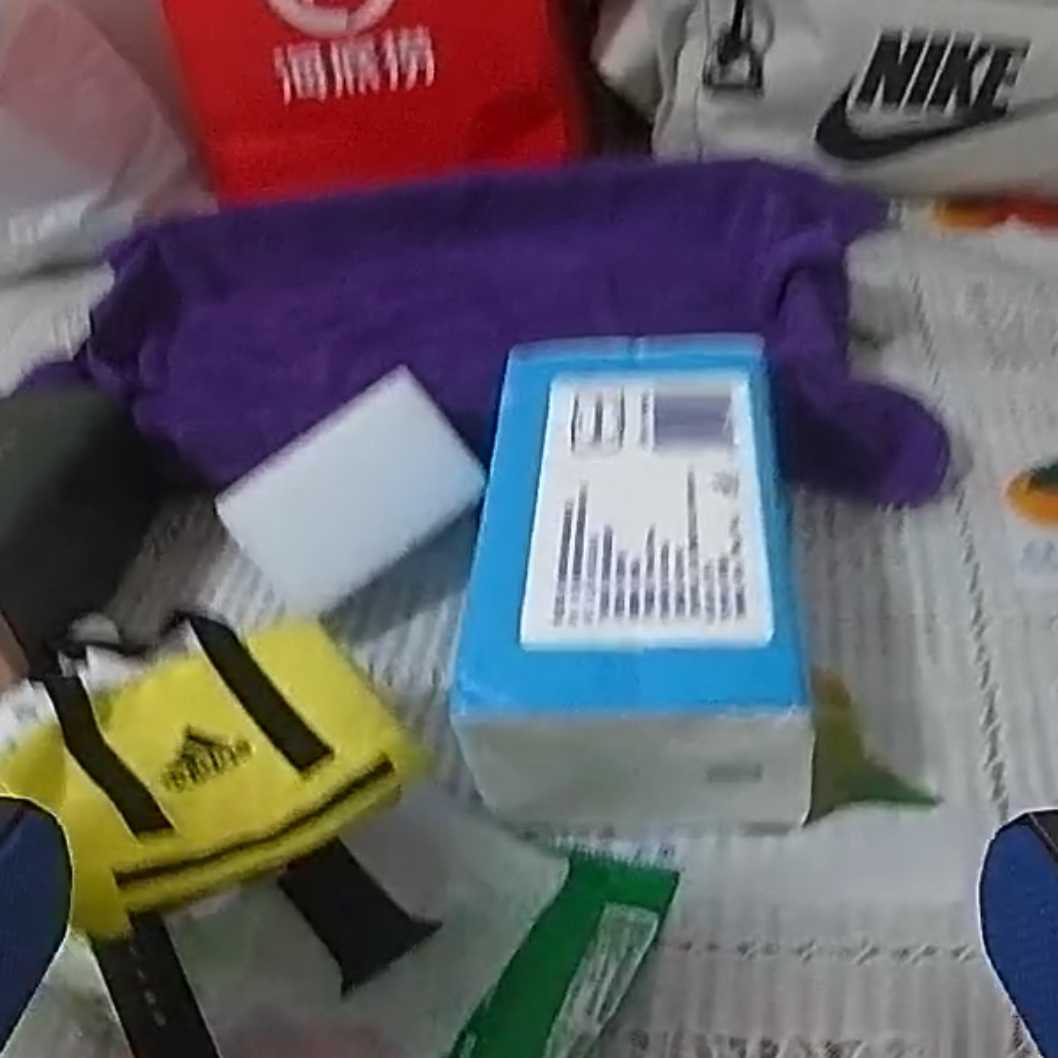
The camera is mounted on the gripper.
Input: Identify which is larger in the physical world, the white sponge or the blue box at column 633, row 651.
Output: The blue box
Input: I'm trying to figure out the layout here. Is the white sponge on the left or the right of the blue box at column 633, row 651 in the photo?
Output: Left
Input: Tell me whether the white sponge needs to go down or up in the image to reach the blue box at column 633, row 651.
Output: Down
